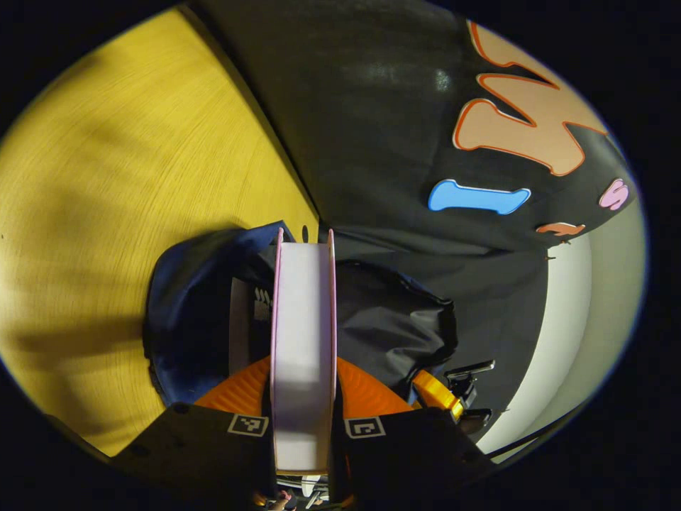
distance from the pink book located at (x=303, y=340) to the point at (x=347, y=147) is roughly 37.2 centimeters
Of the pink book located at (x=303, y=340) and the point at (x=365, y=277), the one sitting further away is the point at (x=365, y=277).
In camera coordinates, the point at (x=377, y=391) has a depth of 9.1 centimeters.
The photo places the point at (x=186, y=210) at a depth of 17.7 centimeters.
The range from the camera to the point at (x=458, y=395) is 28.9 centimeters.
